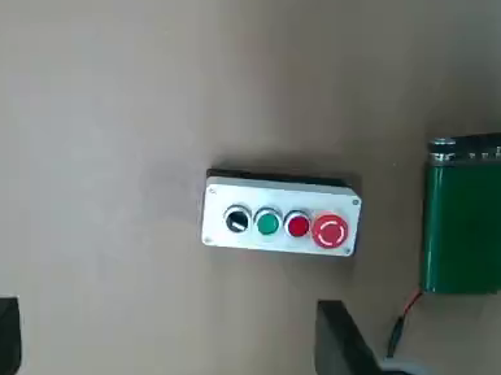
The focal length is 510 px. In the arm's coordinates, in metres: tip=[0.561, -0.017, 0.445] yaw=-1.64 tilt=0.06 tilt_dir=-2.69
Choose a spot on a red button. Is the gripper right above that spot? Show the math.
Red button: at (330, 231)
Where the gripper would land: (186, 120)
Error right in the picture ≈ 0.153 m
Error up in the picture ≈ -0.110 m
Picture right, in the arm's axes = (cos(yaw), sin(yaw)) = (cos(-1.64), sin(-1.64)) = (-0.069, -0.998)
Picture up, in the arm's axes = (-sin(yaw), cos(yaw)) = (0.998, -0.069)
Move = error right · picture right + error up · picture up = 0.153 · (-0.069, -0.998) + (-0.110) · (0.998, -0.069) = (-0.120, -0.145) m
Target = tip + move = (0.561, -0.017) + (-0.120, -0.145) = (0.441, -0.162) m
Distance to move = √((-0.120)² + (-0.145)²) = 0.188 m
Lined up (within 0.02 m)? 0.188 ≥ 0.02, so no
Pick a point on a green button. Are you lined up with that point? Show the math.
Green button: at (266, 222)
Where the gripper would land: (186, 120)
Error right in the picture ≈ 0.086 m
Error up in the picture ≈ -0.102 m
Picture right, in the arm's axes = (cos(yaw), sin(yaw)) = (cos(-1.64), sin(-1.64)) = (-0.069, -0.998)
Picture up, in the arm's axes = (-sin(yaw), cos(yaw)) = (0.998, -0.069)
Move = error right · picture right + error up · picture up = 0.086 · (-0.069, -0.998) + (-0.102) · (0.998, -0.069) = (-0.108, -0.079) m
Target = tip + move = (0.561, -0.017) + (-0.108, -0.079) = (0.453, -0.096) m
Distance to move = √((-0.108)² + (-0.079)²) = 0.134 m
Lined up (within 0.02 m)? 0.134 ≥ 0.02, so no
